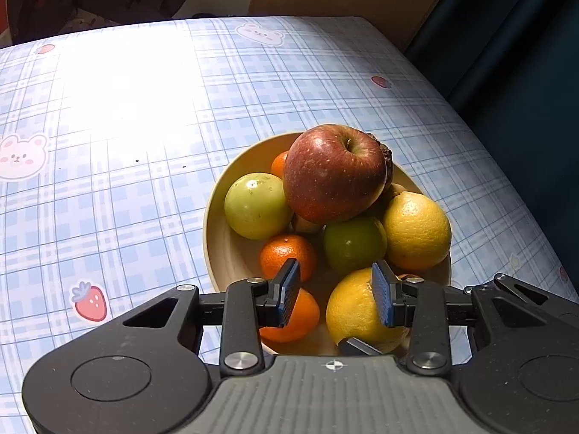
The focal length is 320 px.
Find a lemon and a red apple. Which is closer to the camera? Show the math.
Lemon: at (415, 230), depth ≈ 23.7 cm
Red apple: at (335, 175), depth ≈ 18.2 cm
Compare the depths: 18.2 < 23.7
Closer: red apple
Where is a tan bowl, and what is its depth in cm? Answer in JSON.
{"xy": [217, 200], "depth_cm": 21.3}
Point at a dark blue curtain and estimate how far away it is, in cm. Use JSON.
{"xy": [555, 72], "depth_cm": 37.6}
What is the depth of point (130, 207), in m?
0.206
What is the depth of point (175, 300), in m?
0.085
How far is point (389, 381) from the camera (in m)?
0.057
